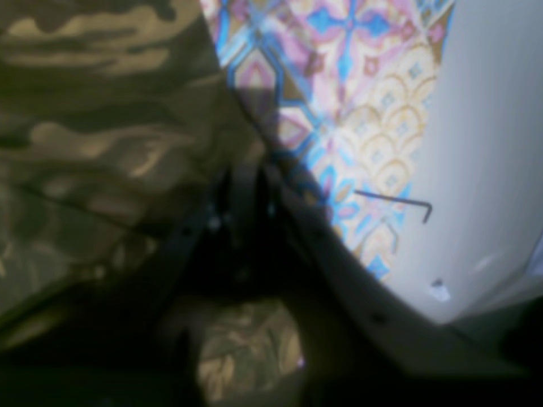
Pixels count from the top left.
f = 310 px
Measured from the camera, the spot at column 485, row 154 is 0.30 metres away.
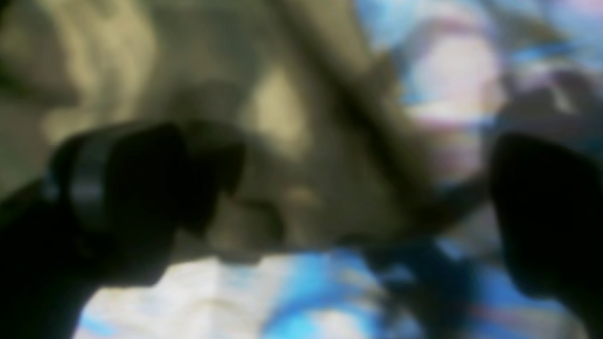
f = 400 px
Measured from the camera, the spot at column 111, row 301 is 0.17 metres away.
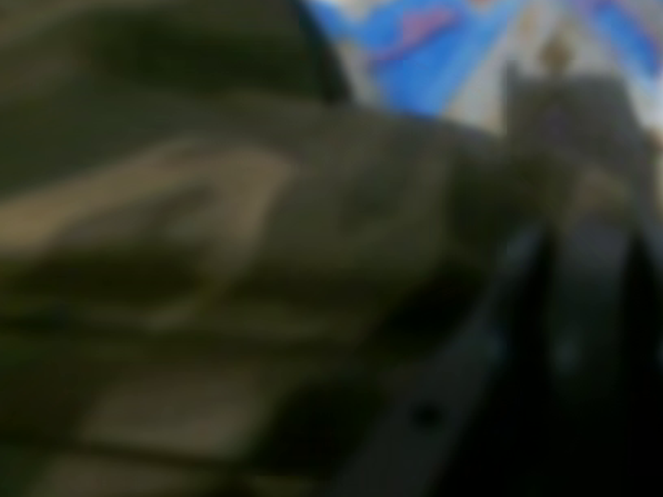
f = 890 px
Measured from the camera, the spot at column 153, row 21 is 0.18 metres away.
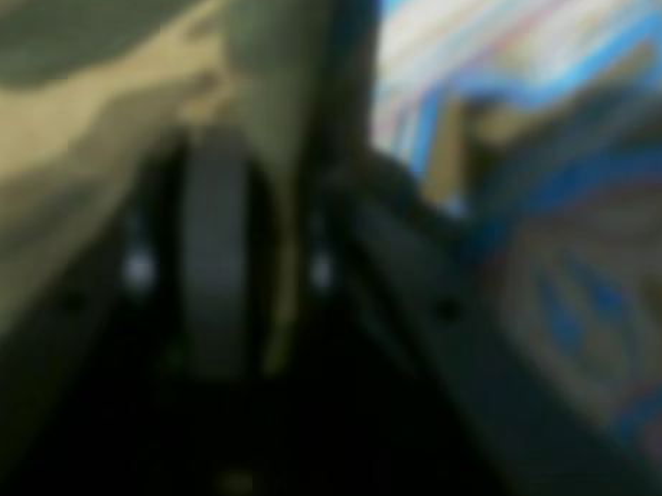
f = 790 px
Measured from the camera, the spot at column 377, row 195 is 0.12 metres away.
